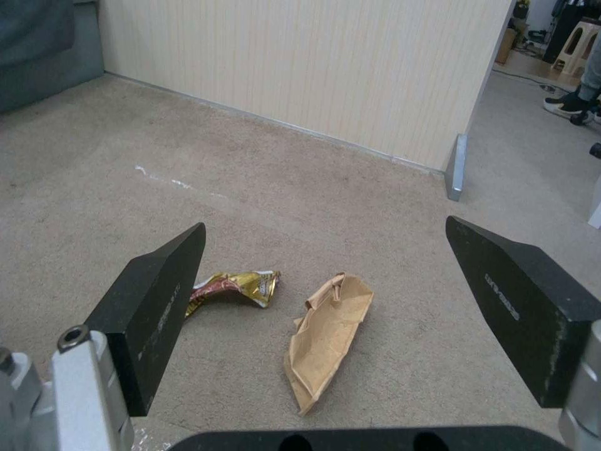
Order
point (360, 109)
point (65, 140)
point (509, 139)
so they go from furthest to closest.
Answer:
point (509, 139), point (360, 109), point (65, 140)

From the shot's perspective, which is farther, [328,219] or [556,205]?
[556,205]

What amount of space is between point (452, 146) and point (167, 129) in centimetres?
90.8

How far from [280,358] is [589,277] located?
0.840m

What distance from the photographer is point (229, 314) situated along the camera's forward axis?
19.96 inches

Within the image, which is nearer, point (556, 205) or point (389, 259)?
point (389, 259)

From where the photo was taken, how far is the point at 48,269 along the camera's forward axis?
505mm

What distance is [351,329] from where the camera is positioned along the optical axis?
48.6 cm

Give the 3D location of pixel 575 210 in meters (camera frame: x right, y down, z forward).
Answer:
(0.953, -0.040, 1.041)

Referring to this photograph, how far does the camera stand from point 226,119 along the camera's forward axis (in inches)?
40.43

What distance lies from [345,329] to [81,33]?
1.114 meters

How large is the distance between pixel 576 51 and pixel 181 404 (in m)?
5.110

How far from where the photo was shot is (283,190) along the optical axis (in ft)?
2.628

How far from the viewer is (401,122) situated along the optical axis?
1002mm

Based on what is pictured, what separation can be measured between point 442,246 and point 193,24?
3.048 ft

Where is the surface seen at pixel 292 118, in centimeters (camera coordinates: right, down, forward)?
(-2.8, -28.5, 106.8)

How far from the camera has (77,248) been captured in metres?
0.547

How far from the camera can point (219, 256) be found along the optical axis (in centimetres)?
59.8

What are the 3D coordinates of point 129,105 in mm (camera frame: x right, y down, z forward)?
(-557, -294, 981)

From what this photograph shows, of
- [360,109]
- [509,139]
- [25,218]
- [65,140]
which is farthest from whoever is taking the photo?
[509,139]

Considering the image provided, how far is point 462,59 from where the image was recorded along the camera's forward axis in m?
0.898

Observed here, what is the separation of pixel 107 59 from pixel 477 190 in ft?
4.449

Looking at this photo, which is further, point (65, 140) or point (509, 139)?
point (509, 139)
